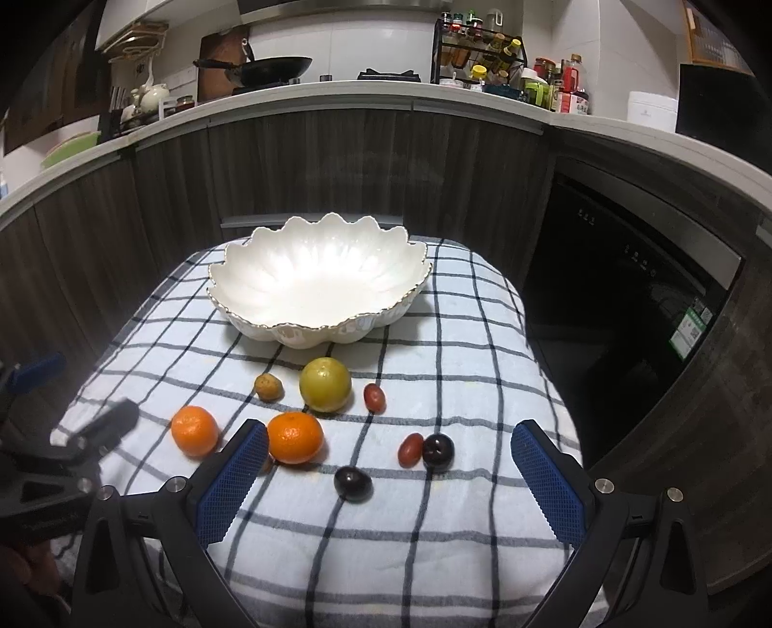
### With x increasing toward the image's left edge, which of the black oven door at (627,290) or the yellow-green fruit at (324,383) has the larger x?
the yellow-green fruit

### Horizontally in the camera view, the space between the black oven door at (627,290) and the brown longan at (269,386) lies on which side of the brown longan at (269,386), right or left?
right

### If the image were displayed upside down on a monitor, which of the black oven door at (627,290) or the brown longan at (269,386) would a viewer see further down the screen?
the black oven door

